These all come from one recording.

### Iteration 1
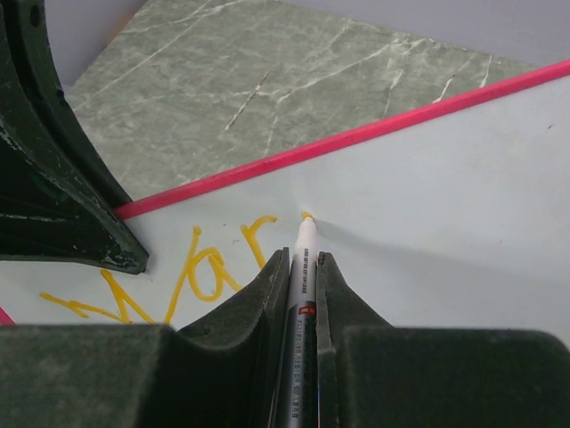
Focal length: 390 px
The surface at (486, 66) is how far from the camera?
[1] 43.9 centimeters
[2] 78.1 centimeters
[1]

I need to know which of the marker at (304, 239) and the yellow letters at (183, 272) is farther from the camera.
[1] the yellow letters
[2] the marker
[1]


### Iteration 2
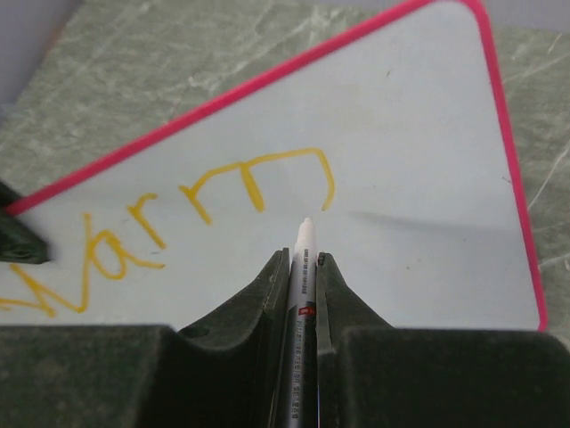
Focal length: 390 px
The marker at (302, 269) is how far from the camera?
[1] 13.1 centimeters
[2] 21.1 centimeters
[1]


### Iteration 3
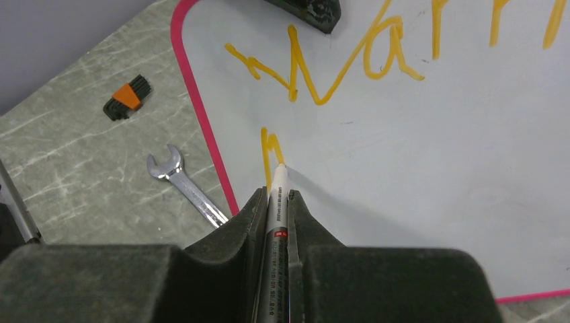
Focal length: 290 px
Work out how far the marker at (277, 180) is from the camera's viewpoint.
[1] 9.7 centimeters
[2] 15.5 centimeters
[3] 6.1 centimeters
[2]

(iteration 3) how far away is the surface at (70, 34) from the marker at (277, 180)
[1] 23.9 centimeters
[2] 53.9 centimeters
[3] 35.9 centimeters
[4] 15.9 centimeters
[2]


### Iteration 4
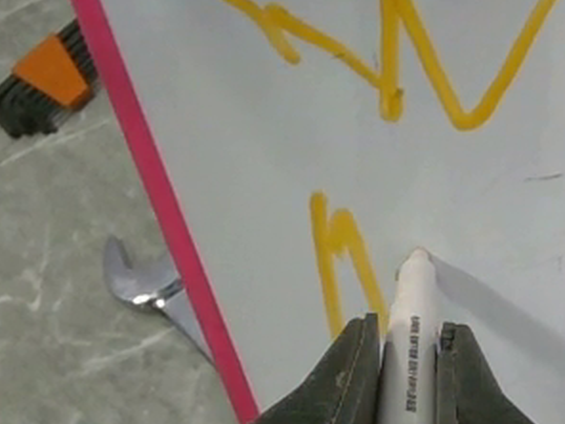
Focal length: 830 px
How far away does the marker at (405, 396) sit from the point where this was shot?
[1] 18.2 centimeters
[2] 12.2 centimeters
[2]

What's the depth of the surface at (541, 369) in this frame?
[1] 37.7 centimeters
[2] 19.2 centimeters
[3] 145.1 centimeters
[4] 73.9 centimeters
[2]

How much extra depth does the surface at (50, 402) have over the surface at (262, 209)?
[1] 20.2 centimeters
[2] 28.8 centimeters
[1]


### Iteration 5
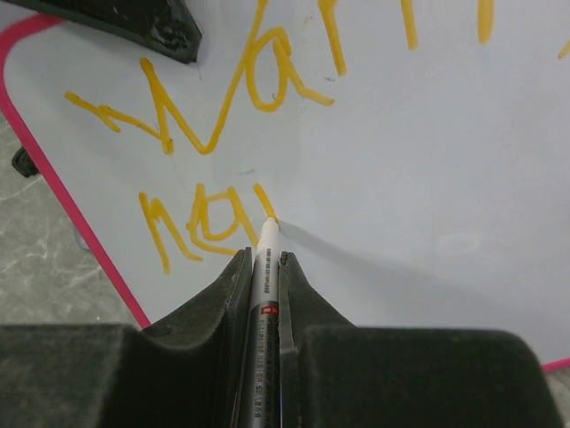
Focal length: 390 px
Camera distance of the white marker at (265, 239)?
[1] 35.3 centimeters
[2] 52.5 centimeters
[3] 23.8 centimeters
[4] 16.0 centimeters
[4]

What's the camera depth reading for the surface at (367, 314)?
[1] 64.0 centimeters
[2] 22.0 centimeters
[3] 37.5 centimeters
[2]

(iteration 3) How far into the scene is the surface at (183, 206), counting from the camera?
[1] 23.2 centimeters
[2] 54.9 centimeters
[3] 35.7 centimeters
[3]

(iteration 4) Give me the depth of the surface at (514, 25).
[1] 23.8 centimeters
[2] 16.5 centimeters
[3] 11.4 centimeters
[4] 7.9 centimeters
[2]

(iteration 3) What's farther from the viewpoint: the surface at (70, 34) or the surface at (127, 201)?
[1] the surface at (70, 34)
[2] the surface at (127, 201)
[1]

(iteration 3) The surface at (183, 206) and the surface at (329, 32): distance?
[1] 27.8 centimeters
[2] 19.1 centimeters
[1]

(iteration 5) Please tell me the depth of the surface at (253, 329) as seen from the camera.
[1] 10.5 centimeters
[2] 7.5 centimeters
[1]

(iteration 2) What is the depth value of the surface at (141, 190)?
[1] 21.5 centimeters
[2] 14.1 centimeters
[1]

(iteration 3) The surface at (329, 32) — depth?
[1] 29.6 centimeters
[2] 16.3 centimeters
[2]

